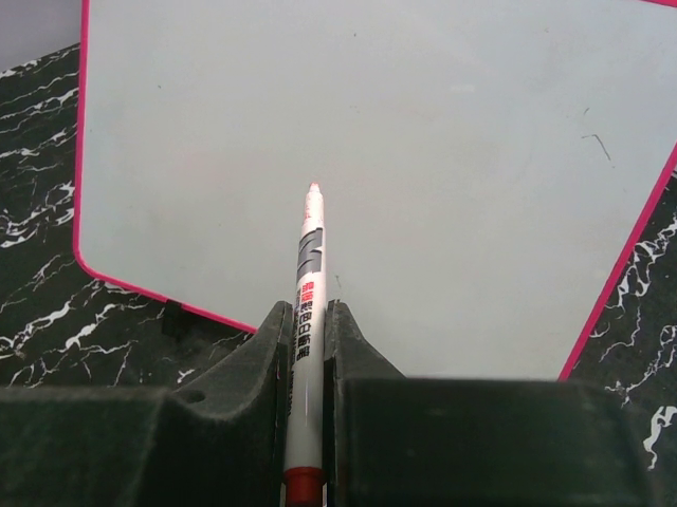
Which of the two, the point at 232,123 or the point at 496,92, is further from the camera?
the point at 232,123

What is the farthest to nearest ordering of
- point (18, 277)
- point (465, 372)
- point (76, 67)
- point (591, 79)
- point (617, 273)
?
point (76, 67)
point (18, 277)
point (465, 372)
point (617, 273)
point (591, 79)

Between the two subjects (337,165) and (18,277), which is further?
(18,277)

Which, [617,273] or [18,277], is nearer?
[617,273]

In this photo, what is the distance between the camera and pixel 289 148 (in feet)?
1.053

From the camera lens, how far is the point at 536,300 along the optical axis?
1.053 feet

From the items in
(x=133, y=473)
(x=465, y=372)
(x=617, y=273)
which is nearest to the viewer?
(x=133, y=473)

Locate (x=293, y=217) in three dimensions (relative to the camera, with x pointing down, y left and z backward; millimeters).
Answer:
(-26, 33, -335)

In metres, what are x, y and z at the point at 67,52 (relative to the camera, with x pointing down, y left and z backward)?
(-0.277, 0.373, -0.625)

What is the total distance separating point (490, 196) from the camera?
30.7cm

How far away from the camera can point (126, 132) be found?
0.337m

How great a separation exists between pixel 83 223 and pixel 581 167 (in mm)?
383

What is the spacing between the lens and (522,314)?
1.069 ft

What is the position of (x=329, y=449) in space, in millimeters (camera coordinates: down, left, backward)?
(43, 2, -100)

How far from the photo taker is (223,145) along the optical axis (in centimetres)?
32.7

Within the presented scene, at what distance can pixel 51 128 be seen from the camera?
0.544 meters

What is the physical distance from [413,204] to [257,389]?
0.839 feet

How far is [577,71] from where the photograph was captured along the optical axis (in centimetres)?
27.5

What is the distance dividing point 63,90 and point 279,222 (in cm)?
43.7

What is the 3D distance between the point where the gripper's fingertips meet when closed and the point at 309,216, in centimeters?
4.5

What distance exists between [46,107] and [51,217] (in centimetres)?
18.2

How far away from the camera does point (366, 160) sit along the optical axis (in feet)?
1.034

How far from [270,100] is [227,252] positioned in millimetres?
117

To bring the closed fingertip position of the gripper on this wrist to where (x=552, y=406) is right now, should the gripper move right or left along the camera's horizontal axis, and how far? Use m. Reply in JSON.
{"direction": "right", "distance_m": 0.024}

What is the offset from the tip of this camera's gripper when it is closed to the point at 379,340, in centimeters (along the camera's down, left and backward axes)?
(4.9, -4.0, -20.9)

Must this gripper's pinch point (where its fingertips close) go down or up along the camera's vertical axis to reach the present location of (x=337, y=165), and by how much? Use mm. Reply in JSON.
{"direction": "up", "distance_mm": 80}
